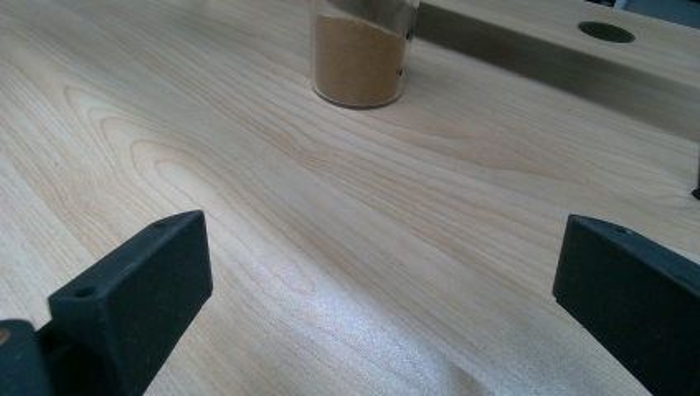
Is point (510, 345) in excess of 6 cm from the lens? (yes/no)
Yes
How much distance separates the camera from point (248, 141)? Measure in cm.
About 15.5 cm
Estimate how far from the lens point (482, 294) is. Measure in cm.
About 10.9 cm
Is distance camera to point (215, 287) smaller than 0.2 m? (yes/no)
Yes
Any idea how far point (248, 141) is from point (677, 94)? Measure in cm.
About 24.0 cm
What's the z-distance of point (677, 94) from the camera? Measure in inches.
About 8.1 in
